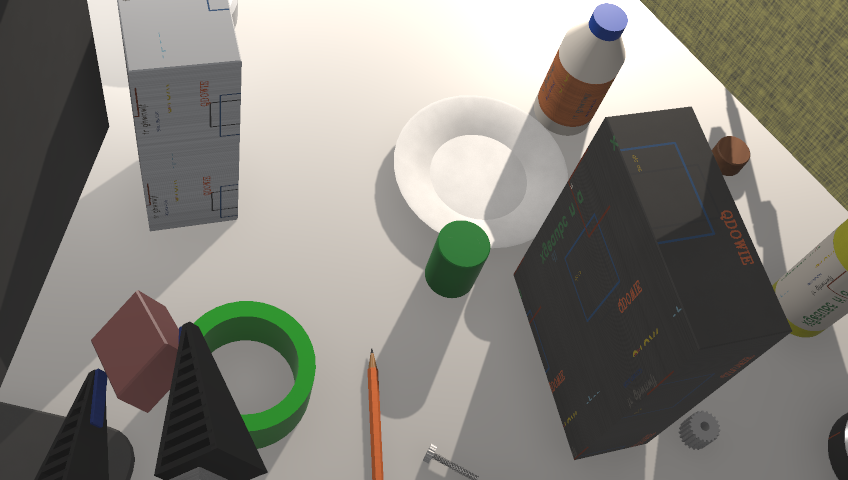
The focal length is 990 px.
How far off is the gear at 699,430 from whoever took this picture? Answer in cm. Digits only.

79.1

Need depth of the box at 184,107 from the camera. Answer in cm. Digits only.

67.3

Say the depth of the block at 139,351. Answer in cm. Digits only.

44.3

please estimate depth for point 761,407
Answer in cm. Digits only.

83.5

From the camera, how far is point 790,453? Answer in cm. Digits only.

82.0

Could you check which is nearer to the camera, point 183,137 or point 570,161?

point 183,137

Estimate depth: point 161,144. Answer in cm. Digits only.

70.5

